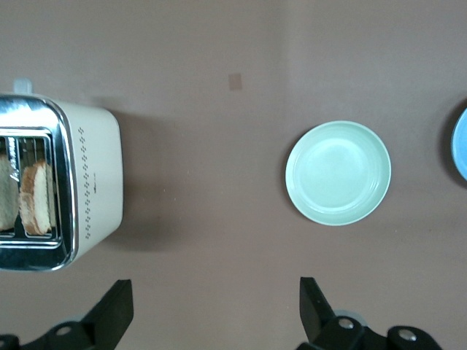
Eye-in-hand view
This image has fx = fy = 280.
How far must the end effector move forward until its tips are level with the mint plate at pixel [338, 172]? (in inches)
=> It's 15.3 in.
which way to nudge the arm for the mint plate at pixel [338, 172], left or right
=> The mint plate at pixel [338, 172]? right.
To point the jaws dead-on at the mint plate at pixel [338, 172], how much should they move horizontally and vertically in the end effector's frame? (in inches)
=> Go 8.3 in right and 1.6 in up.
